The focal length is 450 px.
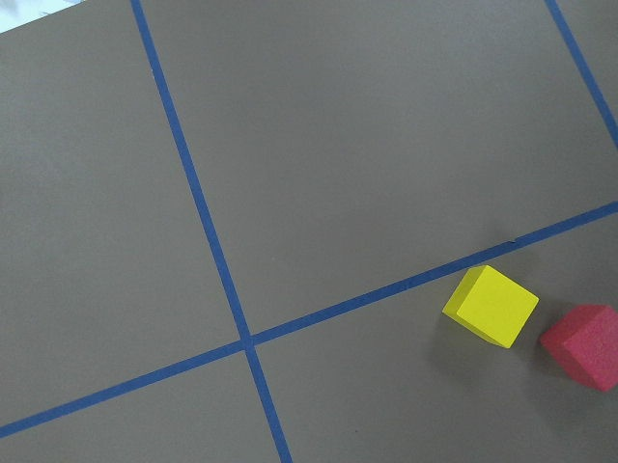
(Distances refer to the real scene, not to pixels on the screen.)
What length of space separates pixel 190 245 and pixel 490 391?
1.031 feet

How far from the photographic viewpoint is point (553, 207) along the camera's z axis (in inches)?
16.87

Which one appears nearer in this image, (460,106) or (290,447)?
(290,447)

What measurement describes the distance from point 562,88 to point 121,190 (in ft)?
1.487

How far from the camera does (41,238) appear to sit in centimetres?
45.3

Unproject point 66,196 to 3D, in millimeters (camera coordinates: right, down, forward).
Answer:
(-248, -38, 458)

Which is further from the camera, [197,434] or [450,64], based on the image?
[450,64]

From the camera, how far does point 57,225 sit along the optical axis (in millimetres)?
454

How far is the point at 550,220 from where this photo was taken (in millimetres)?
427

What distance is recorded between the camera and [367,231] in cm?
43.6

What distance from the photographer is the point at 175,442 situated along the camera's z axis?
0.420 meters

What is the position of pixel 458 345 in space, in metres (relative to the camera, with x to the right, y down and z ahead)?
(0.139, 0.105, 0.417)

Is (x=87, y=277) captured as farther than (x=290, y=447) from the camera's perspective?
Yes

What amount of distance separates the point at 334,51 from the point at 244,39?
0.095 m

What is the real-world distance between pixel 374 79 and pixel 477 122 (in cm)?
11.1

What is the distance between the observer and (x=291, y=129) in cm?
45.3

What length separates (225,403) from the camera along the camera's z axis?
0.422 metres

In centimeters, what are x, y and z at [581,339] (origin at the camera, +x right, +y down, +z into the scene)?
(22.0, 8.6, 36.1)

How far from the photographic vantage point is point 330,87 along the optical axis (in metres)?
0.457

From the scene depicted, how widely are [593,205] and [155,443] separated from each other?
1.547ft

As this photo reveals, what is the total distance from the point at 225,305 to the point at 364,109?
0.783 ft
